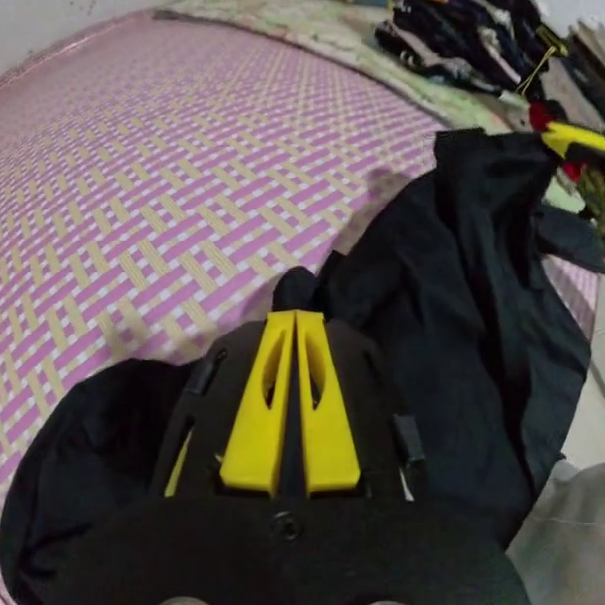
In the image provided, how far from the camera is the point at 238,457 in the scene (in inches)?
2.44

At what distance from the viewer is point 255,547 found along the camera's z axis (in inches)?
1.55

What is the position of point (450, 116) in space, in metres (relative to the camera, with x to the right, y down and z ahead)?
(0.339, -0.428, 0.497)

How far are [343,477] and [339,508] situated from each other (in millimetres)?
12

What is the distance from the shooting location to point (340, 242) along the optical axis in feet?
1.072

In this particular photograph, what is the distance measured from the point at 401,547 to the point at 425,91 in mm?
783

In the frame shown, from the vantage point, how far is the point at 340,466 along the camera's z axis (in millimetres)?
61

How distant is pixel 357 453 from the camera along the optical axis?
0.064m

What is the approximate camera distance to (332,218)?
1.118 ft

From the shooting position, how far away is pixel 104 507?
0.155m

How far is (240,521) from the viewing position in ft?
0.144

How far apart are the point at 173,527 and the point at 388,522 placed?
4.4cm

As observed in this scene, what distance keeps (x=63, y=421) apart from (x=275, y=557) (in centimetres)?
26.7

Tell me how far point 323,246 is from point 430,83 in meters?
0.604

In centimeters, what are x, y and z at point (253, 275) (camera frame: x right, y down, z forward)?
(-5.4, -2.9, 29.6)

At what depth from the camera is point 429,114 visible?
20.42 inches

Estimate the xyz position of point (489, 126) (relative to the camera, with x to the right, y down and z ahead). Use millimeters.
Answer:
(433, -411, 476)
